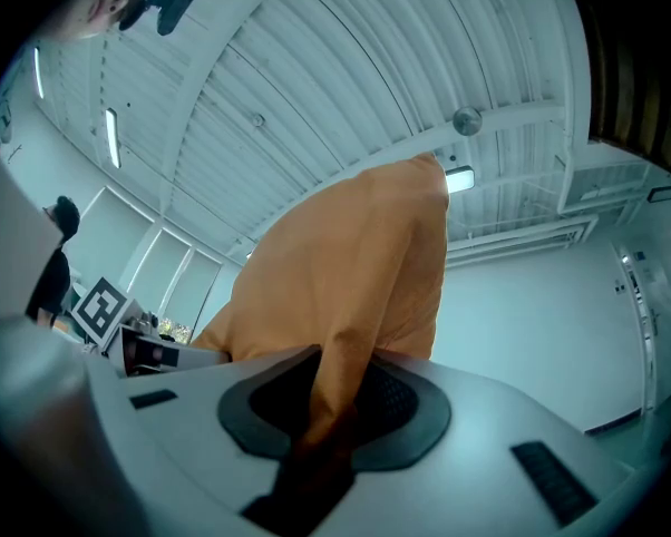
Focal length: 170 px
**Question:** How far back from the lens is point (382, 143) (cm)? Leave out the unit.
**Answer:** 124.8

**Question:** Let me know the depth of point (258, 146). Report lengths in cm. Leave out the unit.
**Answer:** 144.0

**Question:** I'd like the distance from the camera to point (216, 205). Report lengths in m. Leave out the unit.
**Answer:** 2.332

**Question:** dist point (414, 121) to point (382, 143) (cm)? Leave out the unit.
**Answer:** 32.5

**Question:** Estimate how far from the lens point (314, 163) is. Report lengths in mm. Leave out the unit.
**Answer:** 1559

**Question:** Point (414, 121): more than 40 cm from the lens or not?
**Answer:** yes

